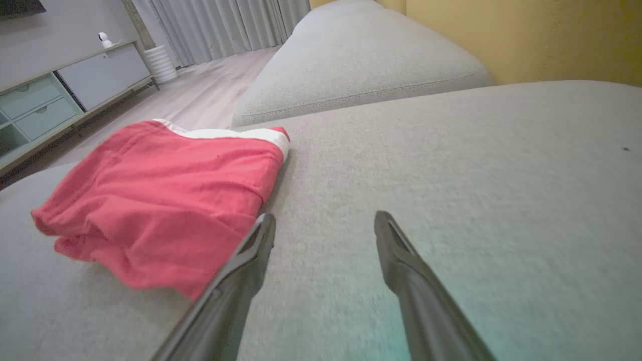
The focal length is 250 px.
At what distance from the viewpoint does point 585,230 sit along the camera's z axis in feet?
0.439

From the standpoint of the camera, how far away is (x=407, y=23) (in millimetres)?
769

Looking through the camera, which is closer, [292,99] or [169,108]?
[292,99]

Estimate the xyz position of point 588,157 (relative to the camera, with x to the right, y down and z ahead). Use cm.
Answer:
(19.9, -3.2, 17.5)

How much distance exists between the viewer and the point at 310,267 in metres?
0.149

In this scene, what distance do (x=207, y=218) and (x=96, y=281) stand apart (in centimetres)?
11.9

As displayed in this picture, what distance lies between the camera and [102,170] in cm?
18.1

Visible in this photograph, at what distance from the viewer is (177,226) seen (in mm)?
132

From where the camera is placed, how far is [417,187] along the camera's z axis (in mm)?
181

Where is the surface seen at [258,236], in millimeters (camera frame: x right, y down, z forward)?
(-24, 13, 92)

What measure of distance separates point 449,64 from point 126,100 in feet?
10.732

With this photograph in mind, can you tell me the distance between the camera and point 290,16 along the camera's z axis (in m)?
2.991

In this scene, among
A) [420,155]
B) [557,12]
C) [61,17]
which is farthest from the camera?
[61,17]

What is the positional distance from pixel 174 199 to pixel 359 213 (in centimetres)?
12.0

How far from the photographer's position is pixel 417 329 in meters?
0.070

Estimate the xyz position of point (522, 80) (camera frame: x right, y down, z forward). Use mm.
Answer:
(367, -220, 437)

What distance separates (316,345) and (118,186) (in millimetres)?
163

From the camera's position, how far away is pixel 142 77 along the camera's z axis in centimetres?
237.8

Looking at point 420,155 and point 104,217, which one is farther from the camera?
point 420,155

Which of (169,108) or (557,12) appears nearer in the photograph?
(557,12)

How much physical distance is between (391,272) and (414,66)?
0.509 meters

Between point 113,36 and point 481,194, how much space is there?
11.674 ft

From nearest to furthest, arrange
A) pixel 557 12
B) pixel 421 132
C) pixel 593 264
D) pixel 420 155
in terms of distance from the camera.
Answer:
pixel 593 264 < pixel 420 155 < pixel 421 132 < pixel 557 12
